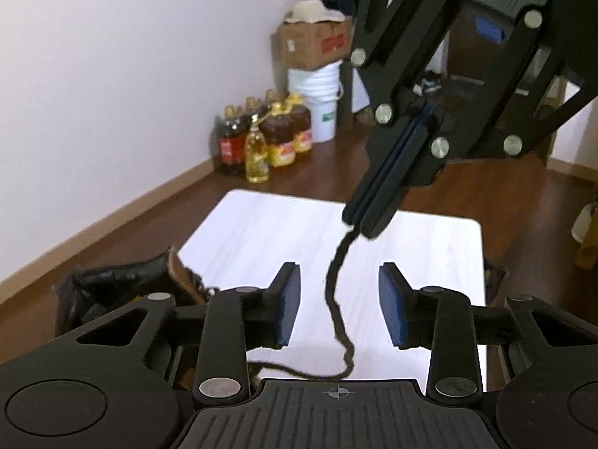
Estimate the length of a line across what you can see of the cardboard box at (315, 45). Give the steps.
True span ≈ 24.6 cm
Opposite edges: (314, 23), (317, 68)
Apparent span = √((317 - 314)² + (68 - 23)²) = 45 px
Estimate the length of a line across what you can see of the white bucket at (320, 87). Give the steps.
True span ≈ 43.4 cm
Opposite edges: (313, 70), (325, 141)
Apparent span = √((325 - 313)² + (141 - 70)²) = 72 px
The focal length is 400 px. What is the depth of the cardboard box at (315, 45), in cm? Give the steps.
Distance = focal length · true span / apparent span = 400 · 24.6 / 45 = 218.7 cm
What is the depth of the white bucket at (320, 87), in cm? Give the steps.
Distance = focal length · true span / apparent span = 400 · 43.4 / 72 = 241.1 cm
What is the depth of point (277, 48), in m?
2.233
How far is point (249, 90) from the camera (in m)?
2.142
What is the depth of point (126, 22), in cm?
136.5
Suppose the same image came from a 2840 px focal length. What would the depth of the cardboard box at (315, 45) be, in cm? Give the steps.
Distance = focal length · true span / apparent span = 2840 · 24.6 / 45 = 1552.5 cm
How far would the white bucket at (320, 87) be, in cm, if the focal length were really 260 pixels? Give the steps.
Distance = focal length · true span / apparent span = 260 · 43.4 / 72 = 156.7 cm
